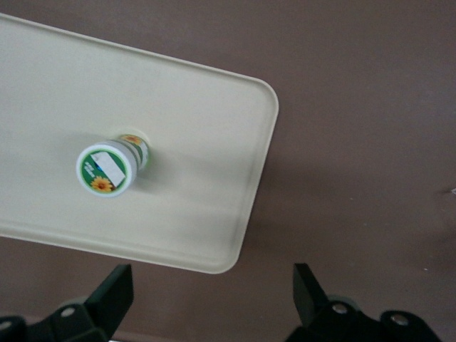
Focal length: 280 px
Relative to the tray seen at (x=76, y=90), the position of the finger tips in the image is lower.
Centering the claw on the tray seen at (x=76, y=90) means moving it 17.5 centimeters left and 12.6 centimeters up.
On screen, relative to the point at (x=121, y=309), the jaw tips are higher.
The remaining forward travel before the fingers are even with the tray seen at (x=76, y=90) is 18.5 centimeters.
